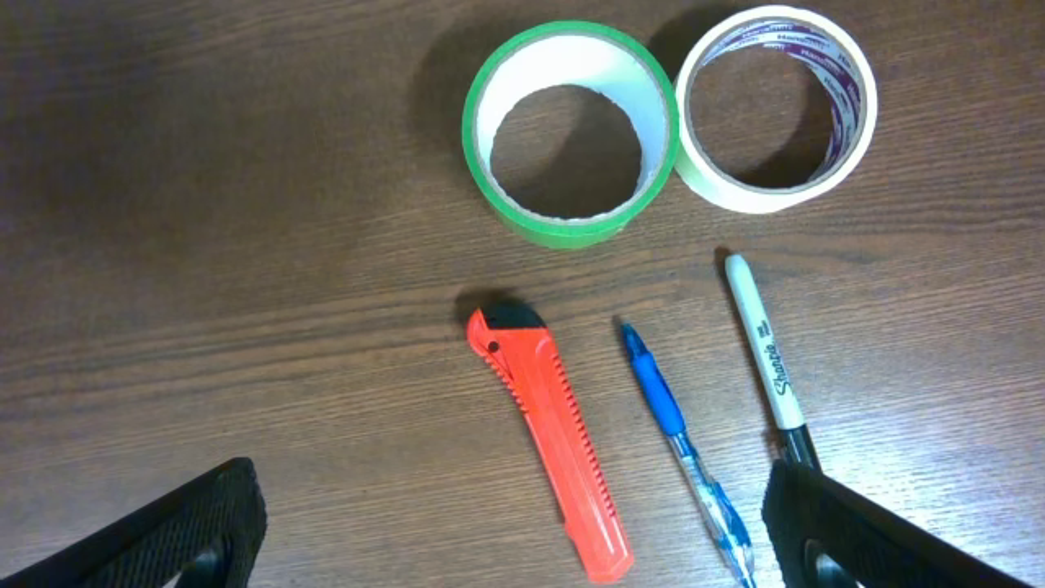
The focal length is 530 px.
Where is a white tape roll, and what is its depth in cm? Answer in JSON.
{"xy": [786, 30], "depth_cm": 24.7}
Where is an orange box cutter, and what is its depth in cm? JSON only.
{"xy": [510, 335], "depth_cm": 25.1}
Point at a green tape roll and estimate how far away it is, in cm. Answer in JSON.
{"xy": [572, 51], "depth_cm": 23.1}
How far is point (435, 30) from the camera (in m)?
0.272
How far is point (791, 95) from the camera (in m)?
0.261
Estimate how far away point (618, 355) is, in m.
0.264
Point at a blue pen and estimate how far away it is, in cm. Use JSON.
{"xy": [724, 523], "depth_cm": 25.3}
